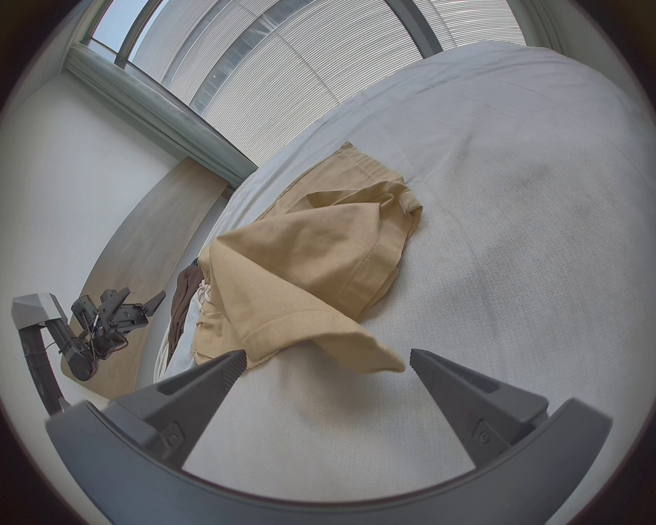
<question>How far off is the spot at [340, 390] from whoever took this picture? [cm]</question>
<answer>Looks like 11 cm.</answer>
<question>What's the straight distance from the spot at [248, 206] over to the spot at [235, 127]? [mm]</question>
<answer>Just about 904 mm.</answer>
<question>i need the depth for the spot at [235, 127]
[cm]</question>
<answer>It's roughly 94 cm from the lens.</answer>
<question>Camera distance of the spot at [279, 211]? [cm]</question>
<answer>Estimated at 34 cm.</answer>
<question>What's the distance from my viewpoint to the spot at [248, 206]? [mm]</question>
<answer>The spot at [248, 206] sits about 558 mm away.</answer>
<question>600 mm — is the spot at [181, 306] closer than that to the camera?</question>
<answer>Yes.</answer>
